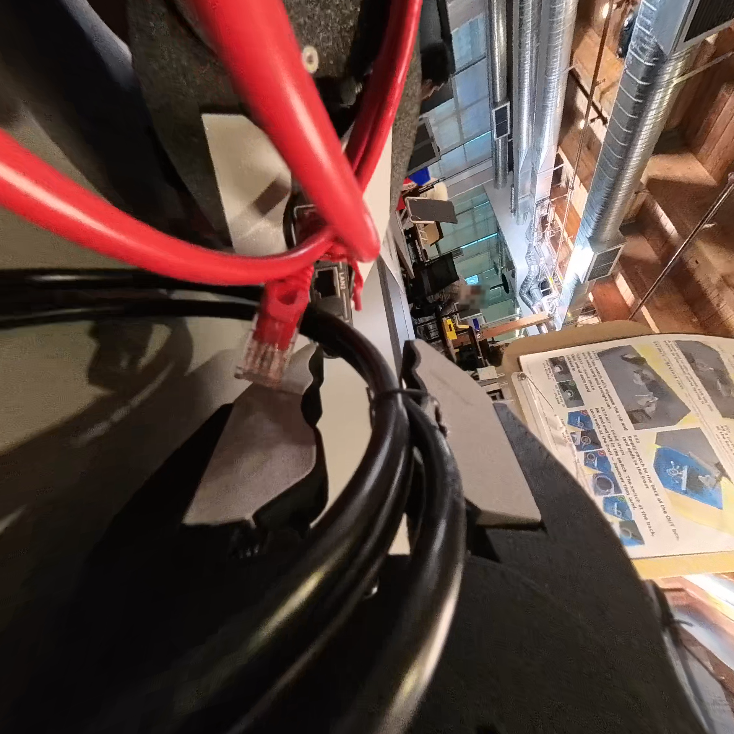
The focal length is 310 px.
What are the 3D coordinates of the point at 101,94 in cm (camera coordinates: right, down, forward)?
(-10.4, -10.7, 12.1)

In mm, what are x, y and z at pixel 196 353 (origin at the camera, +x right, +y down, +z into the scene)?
(-71, -6, 128)

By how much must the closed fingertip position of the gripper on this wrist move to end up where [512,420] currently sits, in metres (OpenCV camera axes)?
(0.042, 0.024, -0.058)

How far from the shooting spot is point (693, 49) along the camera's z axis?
201.7cm

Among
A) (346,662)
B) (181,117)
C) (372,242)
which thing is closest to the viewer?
(346,662)

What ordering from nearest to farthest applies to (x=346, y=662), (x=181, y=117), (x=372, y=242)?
(x=346, y=662)
(x=372, y=242)
(x=181, y=117)

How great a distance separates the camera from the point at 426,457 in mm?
69

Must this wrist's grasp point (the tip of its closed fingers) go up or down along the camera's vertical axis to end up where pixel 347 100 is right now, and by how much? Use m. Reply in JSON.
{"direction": "up", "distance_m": 0.087}

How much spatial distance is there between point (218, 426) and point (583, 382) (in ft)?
1.724

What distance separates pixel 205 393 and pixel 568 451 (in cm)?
47.4

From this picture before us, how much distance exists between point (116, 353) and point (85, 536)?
0.173ft

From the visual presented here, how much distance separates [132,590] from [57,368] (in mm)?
67

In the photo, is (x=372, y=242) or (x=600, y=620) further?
(x=372, y=242)

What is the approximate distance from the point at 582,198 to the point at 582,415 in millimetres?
5933

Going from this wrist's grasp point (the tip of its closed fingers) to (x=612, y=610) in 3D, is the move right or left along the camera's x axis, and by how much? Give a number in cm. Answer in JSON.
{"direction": "right", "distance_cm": 4.1}

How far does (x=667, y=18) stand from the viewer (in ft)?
6.082

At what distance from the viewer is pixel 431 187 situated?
11.584 ft

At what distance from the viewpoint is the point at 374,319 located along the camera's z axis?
1.297ft

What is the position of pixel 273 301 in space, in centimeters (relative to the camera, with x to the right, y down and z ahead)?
(-2.3, -1.6, 7.7)

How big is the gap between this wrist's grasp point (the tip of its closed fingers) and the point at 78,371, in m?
0.100

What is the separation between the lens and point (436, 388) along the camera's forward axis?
9.9 cm

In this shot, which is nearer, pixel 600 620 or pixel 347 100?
pixel 600 620

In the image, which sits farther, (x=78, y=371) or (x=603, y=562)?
(x=78, y=371)

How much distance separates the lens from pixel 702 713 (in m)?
4.335

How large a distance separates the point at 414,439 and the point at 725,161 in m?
4.538

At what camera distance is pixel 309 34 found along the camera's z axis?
92 mm

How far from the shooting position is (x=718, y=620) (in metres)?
3.718
